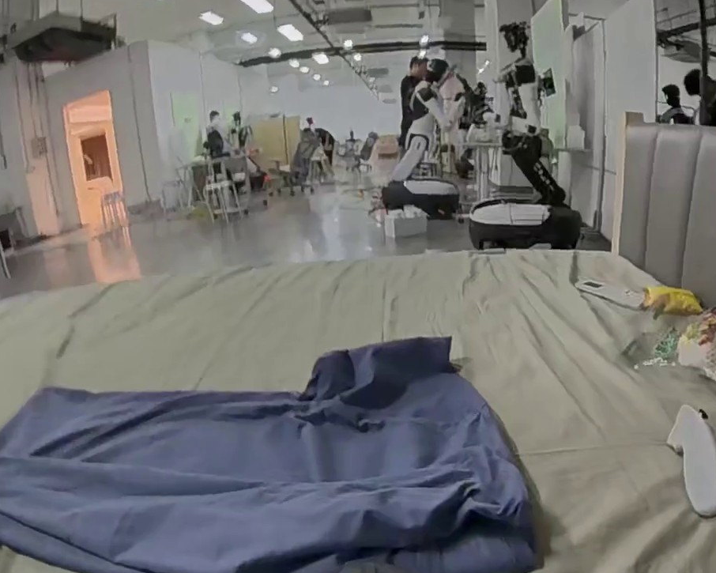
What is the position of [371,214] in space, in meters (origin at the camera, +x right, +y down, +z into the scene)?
(0.141, -0.761, 4.710)

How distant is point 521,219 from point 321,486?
2.503 m

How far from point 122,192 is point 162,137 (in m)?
1.124

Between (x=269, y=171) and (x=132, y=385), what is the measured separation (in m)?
6.651

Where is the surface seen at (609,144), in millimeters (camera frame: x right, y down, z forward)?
(1822, -1135, 2928)

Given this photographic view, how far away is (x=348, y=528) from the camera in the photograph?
289 mm

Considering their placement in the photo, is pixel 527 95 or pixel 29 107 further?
pixel 29 107

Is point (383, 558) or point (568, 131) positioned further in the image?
point (568, 131)

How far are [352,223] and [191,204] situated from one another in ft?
11.323

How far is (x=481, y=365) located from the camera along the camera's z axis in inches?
22.34

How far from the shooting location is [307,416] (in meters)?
0.466

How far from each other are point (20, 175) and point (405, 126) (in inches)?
256.01

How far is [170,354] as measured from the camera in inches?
26.57

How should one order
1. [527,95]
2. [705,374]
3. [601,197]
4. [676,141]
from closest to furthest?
[705,374]
[676,141]
[527,95]
[601,197]

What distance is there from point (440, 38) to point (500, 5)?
205.1 cm

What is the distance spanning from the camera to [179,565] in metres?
0.291

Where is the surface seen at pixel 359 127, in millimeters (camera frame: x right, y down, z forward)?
(16, -2668, 7292)

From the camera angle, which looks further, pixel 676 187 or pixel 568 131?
pixel 568 131

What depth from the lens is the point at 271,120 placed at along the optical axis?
691.7 cm

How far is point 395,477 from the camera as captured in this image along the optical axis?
376mm

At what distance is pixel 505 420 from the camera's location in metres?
0.450

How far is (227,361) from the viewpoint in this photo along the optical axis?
0.631m

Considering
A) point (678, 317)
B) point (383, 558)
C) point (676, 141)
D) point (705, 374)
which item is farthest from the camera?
point (676, 141)
